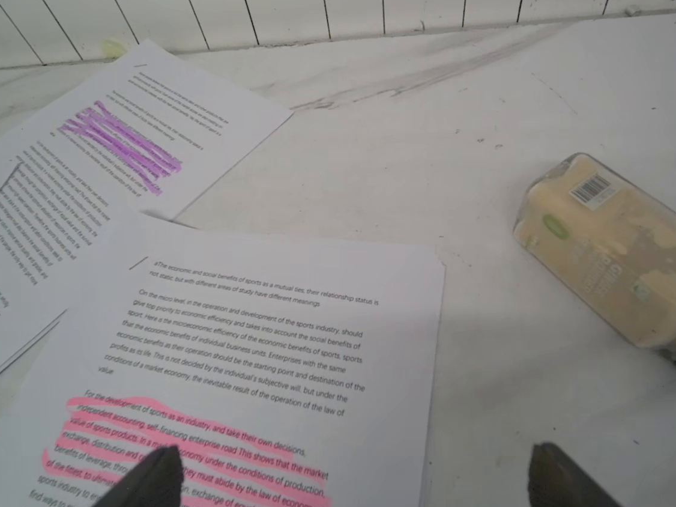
- The jar: nearer than 74 millimeters to the end effector's fingertips? Yes or no?
- No
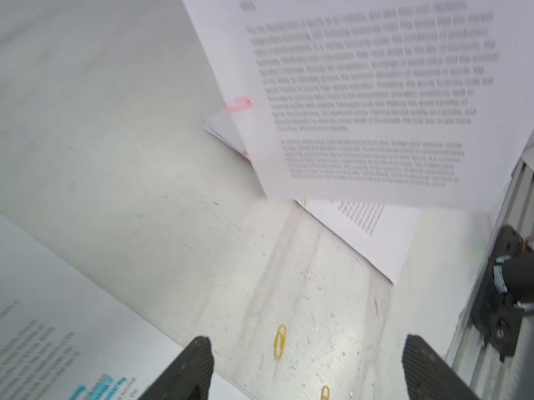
- The pink paperclip at column 239, row 105: nearer than 100 millimeters to the end effector's fingertips? Yes or no?
- No
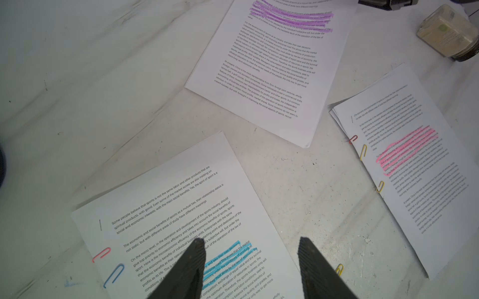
- The pink paperclip at column 101, row 254: nearer than 100 millimeters to the end effector's fingertips? Yes or no?
- No
